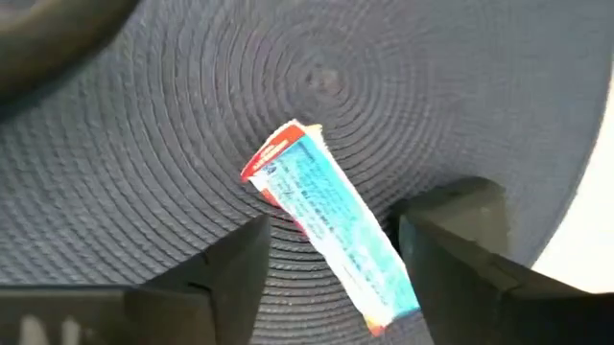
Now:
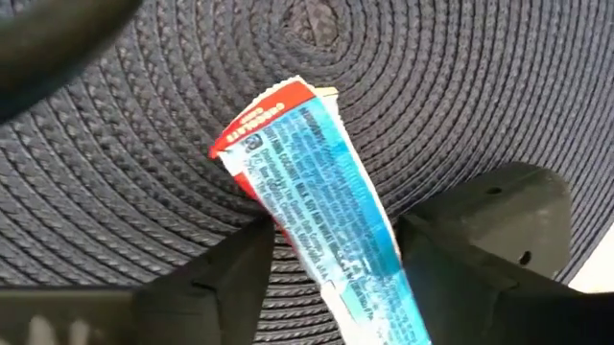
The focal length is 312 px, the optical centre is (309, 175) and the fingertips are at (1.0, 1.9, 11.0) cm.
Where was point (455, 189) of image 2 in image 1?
[428, 193]
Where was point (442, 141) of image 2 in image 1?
[418, 159]
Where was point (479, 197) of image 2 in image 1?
[443, 197]
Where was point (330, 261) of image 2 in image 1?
[331, 239]
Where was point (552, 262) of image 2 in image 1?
[498, 245]
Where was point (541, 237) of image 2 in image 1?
[486, 223]
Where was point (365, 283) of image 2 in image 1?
[358, 253]
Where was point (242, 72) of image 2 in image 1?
[279, 114]
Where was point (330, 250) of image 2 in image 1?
[330, 232]
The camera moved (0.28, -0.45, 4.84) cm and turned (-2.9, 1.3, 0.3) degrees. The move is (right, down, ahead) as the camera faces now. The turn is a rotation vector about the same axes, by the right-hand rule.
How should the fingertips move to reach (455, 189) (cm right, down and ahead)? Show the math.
In image 1: (428, 193)
Lens distortion: small
Corrected for the turn = (428, 193) rotated by (2.9, -1.3, -0.3) degrees = (420, 177)
Disparity in x = 420 - 455 = -35 px
Pixels from centre = 420 - 309 = 111 px
Depth = (focal length * move right - pixels from centre * move ahead) / disparity = (312 * 0.28 - 111 * 4.84) / (-35) = (87.36 - 537.24) / (-35) = -449.88 / (-35) = 12.9 cm
Right of the camera = (x - centre x) * depth / focal length = (455 - 309) * 12.9 / 312 = 6.0 cm
Down from the camera = (y - centre y) * depth / focal length = (189 - 175) * 12.9 / 312 = 0.6 cm
Offset = (right, down, depth) - fingertips = (6.0, 0.6, 12.9) - (1.0, 1.9, 11.0) = (5.0, -1.3, 1.9) cm
Is that point where the fingertips would close? no
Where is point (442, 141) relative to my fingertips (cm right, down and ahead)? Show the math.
In image 1: (418, 159)
Lens distortion: small
Corrected for the turn = (418, 159) rotated by (2.9, -1.3, -0.3) degrees = (410, 143)
Disparity in x = 410 - 442 = -32 px
Pixels from centre = 410 - 309 = 101 px
Depth = (focal length * move right - pixels from centre * move ahead) / disparity = (312 * 0.28 - 101 * 4.84) / (-32) = (87.36 - 488.84) / (-32) = -401.48 / (-32) = 12.5 cm
Right of the camera = (x - centre x) * depth / focal length = (442 - 309) * 12.5 / 312 = 5.3 cm
Down from the camera = (y - centre y) * depth / focal length = (141 - 175) * 12.5 / 312 = -1.4 cm
Offset = (right, down, depth) - fingertips = (5.3, -1.4, 12.5) - (1.0, 1.9, 11.0) = (4.3, -3.3, 1.5) cm
Is that point where the fingertips would close? no
